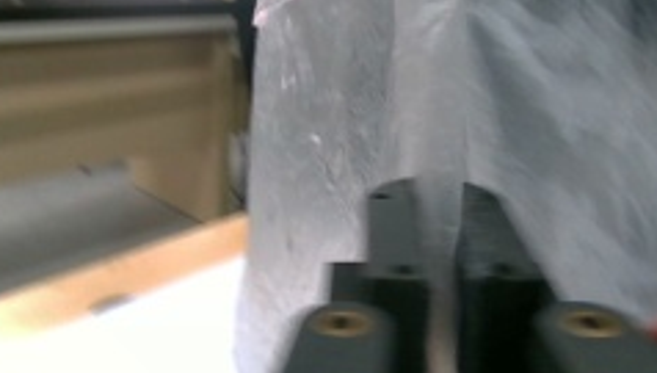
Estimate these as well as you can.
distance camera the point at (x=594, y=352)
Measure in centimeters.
6.6 cm

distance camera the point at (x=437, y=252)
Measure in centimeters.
9.5 cm

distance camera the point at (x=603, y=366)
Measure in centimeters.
6.3 cm

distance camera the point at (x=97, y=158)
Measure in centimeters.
170.1 cm

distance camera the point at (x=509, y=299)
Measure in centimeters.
7.9 cm

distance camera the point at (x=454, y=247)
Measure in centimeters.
9.4 cm

